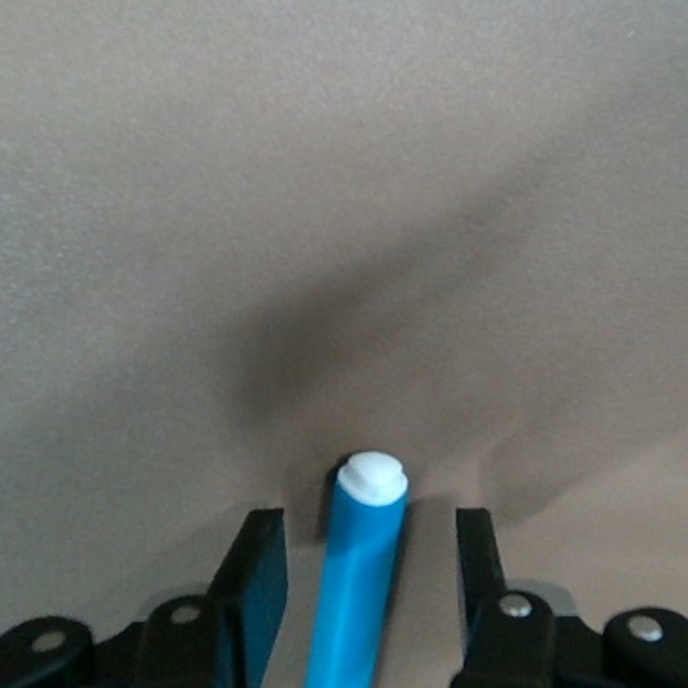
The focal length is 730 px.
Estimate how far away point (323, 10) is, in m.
0.136
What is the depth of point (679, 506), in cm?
17.7
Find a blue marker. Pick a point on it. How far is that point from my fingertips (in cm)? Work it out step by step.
Where the fingertips would meet: pixel (369, 547), depth ≈ 16.4 cm
Blue marker: pixel (372, 485), depth ≈ 15.7 cm
Forward = object depth − fingertip depth = 15.7 − 16.4 = -0.7 cm
Right of the fingertips ≈ 0.1 cm
Down from the fingertips ≈ -1.6 cm
Distance = √(forward² + right² + down²) = √((-0.7)² + 0.1² + (-1.6)²) = 1.7 cm
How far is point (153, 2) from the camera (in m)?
0.133
